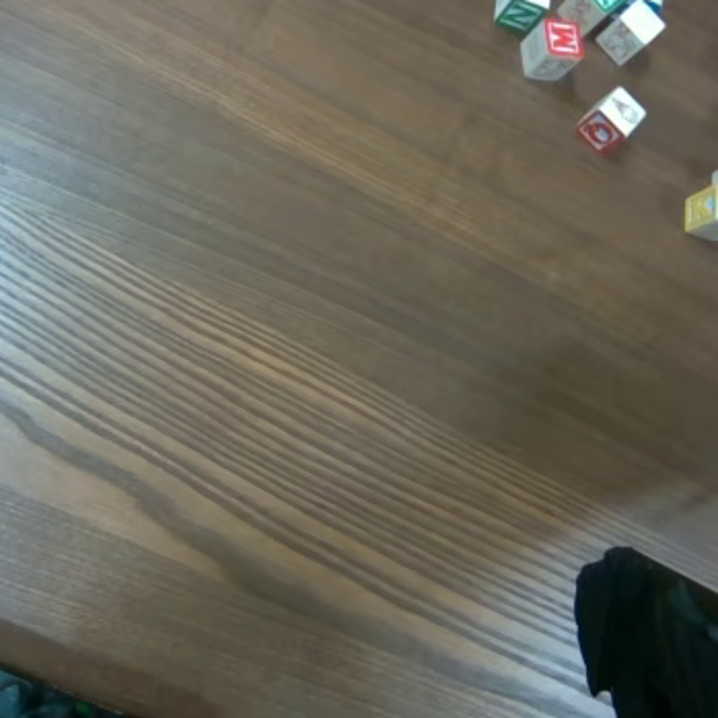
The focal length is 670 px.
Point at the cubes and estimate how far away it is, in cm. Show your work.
Position in the image: (552, 40)
Edges: (521, 49), (583, 49)
Size in pixels = 583 - 521 = 62 px
Actual size ≈ 4.3 cm
Distance = focal length × actual size / size in pixels = 670 × 4.3 / 62 = 46.5 cm
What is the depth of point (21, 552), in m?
0.369
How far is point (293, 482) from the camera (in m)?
0.408
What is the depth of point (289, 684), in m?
0.385
